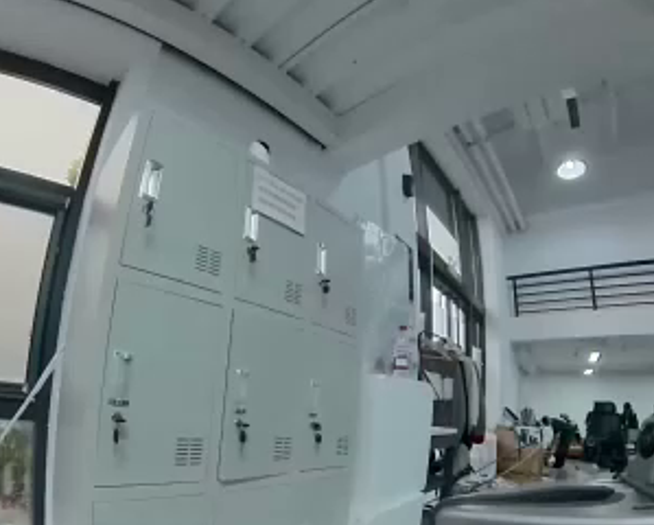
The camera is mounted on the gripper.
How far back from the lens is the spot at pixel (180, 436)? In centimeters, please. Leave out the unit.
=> 57.5
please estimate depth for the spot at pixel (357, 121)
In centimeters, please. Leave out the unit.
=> 211.8
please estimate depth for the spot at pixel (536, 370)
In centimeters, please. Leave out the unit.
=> 570.1
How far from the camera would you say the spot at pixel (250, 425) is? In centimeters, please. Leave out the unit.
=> 72.3
